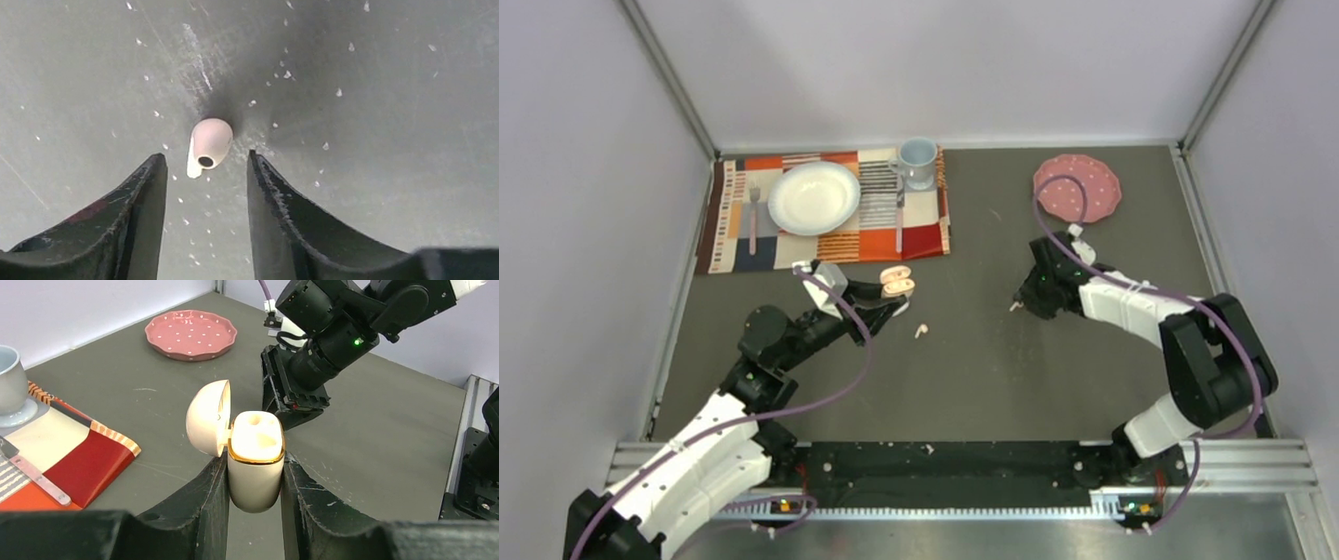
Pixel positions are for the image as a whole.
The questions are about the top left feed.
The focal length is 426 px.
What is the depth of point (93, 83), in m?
0.18
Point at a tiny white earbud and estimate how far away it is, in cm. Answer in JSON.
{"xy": [211, 140], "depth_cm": 15.4}
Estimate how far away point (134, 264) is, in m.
0.08
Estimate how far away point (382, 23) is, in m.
0.12
